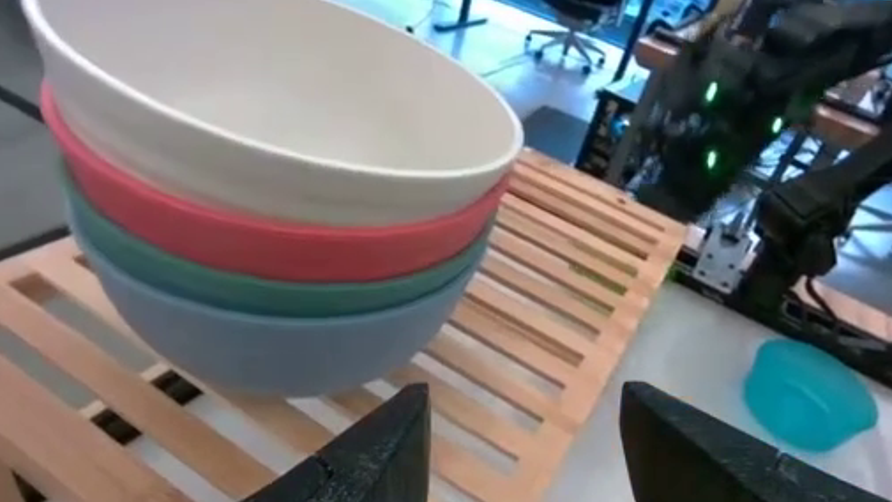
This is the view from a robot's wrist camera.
Would cropping away the left half of this picture keep the part of the slate-blue plastic bowl at (264,356) in view? no
Imagine arms parked at each side of the frame. Which arm, left or right, would need to stretch less to reach the slate-blue plastic bowl at (264,356)? left
Pushing the green bowl at (244,294) from its left side in the image, would it travel toward the middle or the edge of the photo? the middle
